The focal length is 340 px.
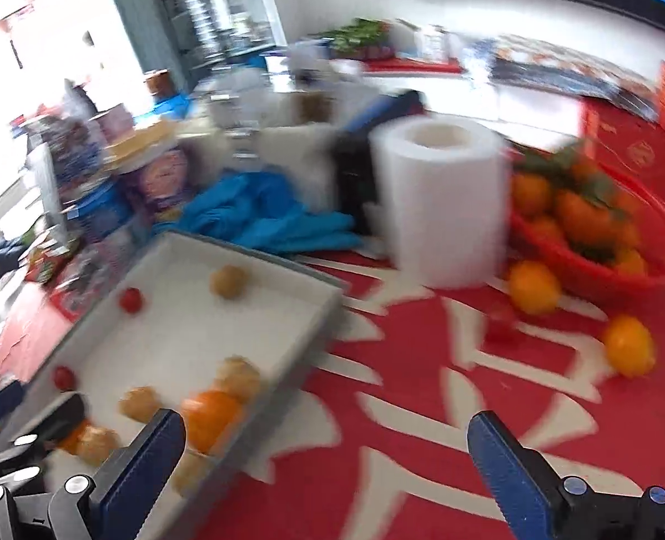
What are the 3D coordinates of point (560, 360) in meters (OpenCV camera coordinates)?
(0.140, 0.050, 0.170)

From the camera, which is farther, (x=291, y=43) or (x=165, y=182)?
(x=291, y=43)

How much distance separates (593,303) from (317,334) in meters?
0.196

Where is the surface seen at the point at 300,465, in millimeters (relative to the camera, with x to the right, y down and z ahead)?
(-17, 103, 161)

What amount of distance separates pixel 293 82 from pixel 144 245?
215 millimetres

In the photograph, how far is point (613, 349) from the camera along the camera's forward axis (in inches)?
5.82

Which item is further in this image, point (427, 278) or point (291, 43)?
point (291, 43)

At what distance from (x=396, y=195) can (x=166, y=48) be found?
2.484 meters

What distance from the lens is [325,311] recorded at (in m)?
0.194

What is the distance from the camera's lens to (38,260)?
0.376 metres

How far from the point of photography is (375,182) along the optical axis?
24.4cm

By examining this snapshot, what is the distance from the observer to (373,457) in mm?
157

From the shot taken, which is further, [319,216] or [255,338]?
[319,216]

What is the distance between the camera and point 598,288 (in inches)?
6.91

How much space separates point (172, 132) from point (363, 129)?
178 mm

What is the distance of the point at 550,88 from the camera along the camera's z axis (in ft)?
3.390

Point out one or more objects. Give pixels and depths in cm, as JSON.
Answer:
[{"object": "white paper roll", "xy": [439, 206], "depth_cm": 19.2}, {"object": "tray", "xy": [278, 289], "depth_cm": 25.2}, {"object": "red basket", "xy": [600, 267], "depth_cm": 15.2}]

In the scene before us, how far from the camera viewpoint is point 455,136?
0.648 feet
